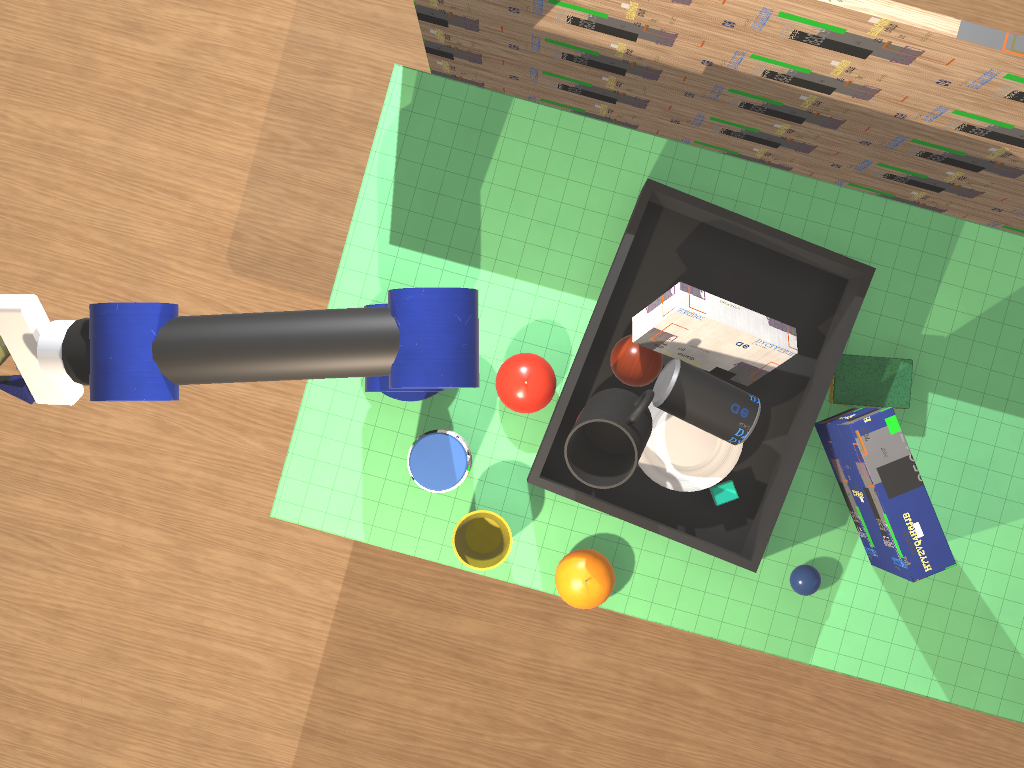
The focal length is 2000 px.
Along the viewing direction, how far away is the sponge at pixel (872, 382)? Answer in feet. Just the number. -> 8.3
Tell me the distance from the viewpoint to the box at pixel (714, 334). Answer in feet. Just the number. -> 8.0
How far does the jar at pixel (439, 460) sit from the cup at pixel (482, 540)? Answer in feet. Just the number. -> 0.6
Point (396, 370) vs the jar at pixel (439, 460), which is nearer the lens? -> point (396, 370)
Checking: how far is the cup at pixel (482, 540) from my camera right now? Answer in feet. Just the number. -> 8.4
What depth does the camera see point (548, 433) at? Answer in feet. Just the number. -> 8.0
